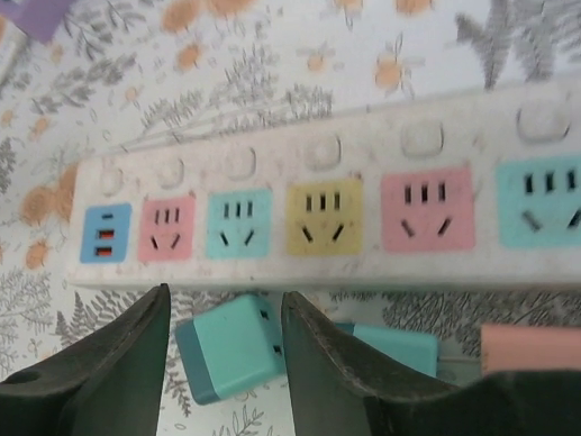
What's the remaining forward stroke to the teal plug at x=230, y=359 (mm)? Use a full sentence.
Ignoring sideways offset, the teal plug at x=230, y=359 is ahead of the fingertips along the gripper's axis by 10 mm.
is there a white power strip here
yes
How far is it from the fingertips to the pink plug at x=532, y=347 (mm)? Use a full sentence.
The gap between the jaw tips and the pink plug at x=532, y=347 is about 109 mm.
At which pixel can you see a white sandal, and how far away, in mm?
There isn't a white sandal in this view.
